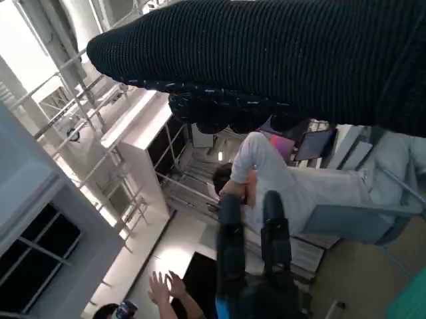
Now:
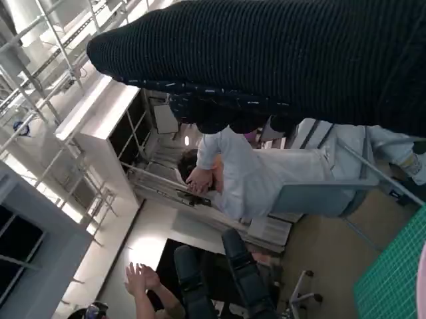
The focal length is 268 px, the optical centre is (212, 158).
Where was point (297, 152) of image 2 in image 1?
[333, 172]
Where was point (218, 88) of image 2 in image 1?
on the gripper
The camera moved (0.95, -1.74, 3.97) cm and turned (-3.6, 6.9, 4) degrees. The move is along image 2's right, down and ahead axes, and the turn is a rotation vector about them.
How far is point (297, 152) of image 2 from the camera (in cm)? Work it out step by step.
Match in image 1: (333, 172)
Lens distortion: small
Without the rotation = (333, 172) rotated by (3.6, -6.9, -4) degrees = (296, 148)
Disparity in y = 148 − 152 = -4 px, too small to triangulate
Estimated depth ≈ 119.2 cm
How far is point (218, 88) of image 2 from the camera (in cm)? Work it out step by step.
Match in image 1: it moves with the camera, so can't triangulate
Estimated depth ≈ 8.0 cm
